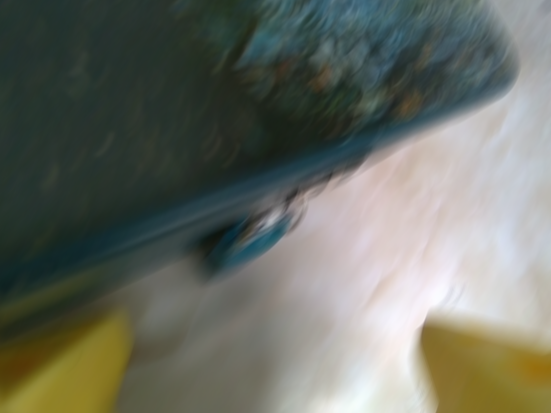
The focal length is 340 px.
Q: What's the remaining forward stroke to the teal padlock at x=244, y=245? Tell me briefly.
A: About 1 centimetre along the axis.
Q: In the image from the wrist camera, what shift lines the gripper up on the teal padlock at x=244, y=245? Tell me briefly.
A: 1 centimetre left and 2 centimetres up, then it's aligned.
